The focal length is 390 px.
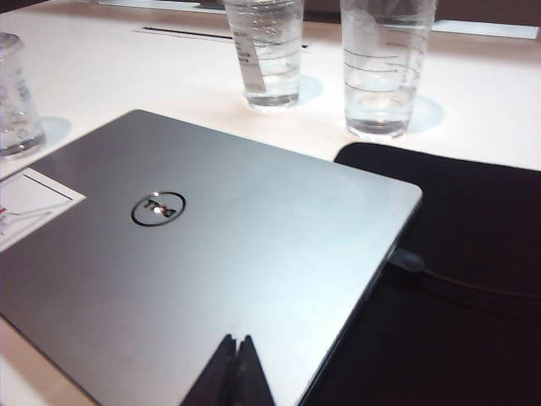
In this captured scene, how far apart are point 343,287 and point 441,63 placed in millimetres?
420

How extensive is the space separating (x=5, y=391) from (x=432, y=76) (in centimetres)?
51.3

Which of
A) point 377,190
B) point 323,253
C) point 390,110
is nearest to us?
point 323,253

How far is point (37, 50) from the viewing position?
70.3 cm

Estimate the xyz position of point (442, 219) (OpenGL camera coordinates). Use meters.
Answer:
(0.123, -0.012, -0.276)

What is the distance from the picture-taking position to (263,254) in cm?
24.5

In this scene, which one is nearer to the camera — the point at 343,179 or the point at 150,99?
the point at 343,179

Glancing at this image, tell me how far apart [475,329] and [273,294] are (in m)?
0.111

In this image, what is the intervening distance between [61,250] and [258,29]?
0.270 m

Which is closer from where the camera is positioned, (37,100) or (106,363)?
(106,363)

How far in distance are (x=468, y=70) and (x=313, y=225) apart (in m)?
0.370

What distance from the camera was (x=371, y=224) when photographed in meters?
0.255

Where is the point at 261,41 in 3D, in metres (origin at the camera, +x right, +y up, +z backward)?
(-0.009, 0.164, -0.393)

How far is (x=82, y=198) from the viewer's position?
0.308 metres

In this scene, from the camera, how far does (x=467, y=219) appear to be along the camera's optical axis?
27.5 cm

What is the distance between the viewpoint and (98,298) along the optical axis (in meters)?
0.231

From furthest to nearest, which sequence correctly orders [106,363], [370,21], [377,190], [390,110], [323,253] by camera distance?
[390,110]
[370,21]
[377,190]
[323,253]
[106,363]

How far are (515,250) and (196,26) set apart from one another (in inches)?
27.06

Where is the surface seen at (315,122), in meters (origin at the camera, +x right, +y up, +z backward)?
(0.048, 0.086, -0.415)

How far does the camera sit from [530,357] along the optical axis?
195 mm

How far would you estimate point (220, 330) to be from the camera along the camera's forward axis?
0.206 metres

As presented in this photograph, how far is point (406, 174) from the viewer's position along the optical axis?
32.2 centimetres
